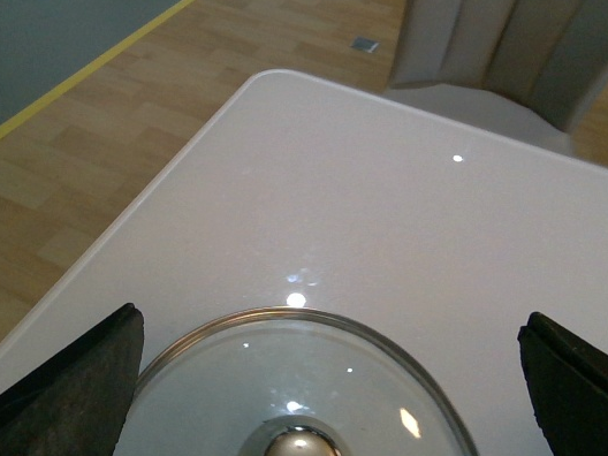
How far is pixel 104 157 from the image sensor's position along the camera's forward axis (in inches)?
59.74

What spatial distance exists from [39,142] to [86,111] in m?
0.217

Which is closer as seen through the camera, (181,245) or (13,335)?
(13,335)

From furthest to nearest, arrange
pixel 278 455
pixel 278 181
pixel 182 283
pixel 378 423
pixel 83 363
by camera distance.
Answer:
pixel 278 181 > pixel 182 283 > pixel 378 423 > pixel 278 455 > pixel 83 363

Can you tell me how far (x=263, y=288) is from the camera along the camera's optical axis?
375 mm

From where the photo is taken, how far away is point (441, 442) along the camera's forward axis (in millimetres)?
303

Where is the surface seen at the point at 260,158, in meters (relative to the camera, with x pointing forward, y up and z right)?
(0.483, 0.073, -0.046)

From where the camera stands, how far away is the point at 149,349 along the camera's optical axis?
1.079 feet

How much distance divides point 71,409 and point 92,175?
154.5 centimetres

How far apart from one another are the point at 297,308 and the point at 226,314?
0.056 meters

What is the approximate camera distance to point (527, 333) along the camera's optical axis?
3.93 inches

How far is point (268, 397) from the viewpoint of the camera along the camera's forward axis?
31.4 centimetres

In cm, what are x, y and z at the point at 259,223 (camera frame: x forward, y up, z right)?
(42.3, 0.4, -4.1)

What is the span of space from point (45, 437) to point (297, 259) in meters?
0.335

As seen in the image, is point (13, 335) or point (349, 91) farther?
point (349, 91)

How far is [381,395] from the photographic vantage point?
1.058 ft

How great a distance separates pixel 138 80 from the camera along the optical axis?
182.7 centimetres

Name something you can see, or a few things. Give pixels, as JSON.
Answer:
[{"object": "glass lid", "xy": [256, 386]}]
